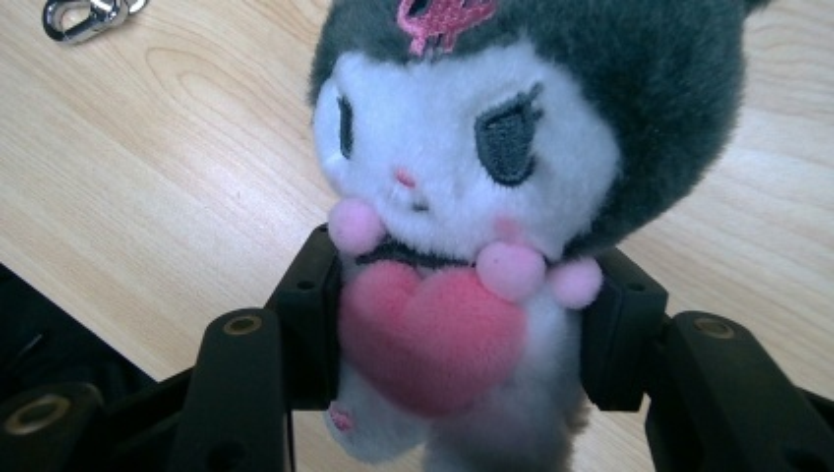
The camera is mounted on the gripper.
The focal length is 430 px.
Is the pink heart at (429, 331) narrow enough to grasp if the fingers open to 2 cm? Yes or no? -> No
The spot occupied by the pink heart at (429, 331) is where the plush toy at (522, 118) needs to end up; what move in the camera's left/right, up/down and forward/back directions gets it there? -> Left 1 cm; down 3 cm; forward 1 cm
